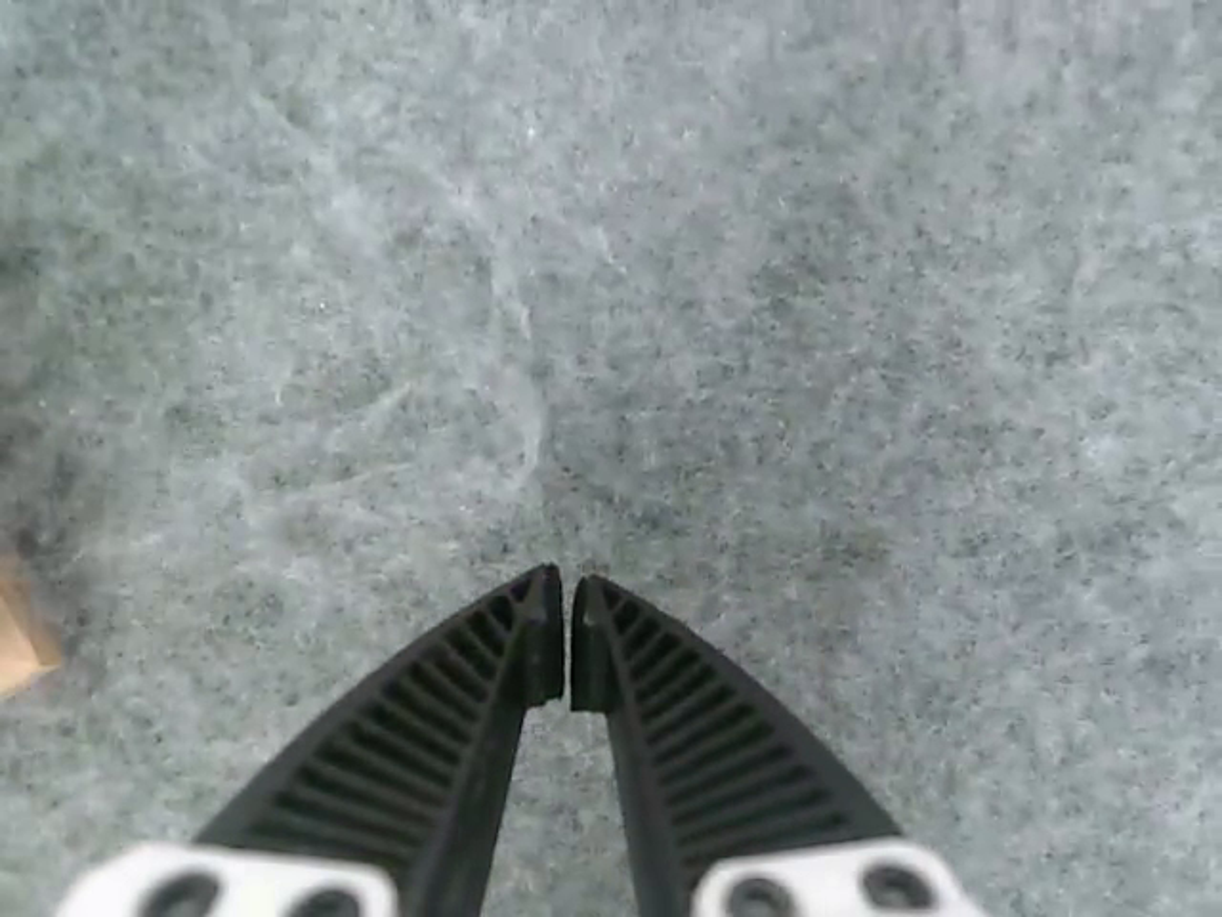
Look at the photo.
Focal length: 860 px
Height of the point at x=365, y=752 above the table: 2.7 inches
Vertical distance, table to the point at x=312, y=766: 2.8 inches
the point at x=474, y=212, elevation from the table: 0.0 inches
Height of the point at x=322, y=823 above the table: 3.0 inches
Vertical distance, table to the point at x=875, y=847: 3.2 inches
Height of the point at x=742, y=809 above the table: 2.9 inches
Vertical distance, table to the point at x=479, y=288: 0.0 inches
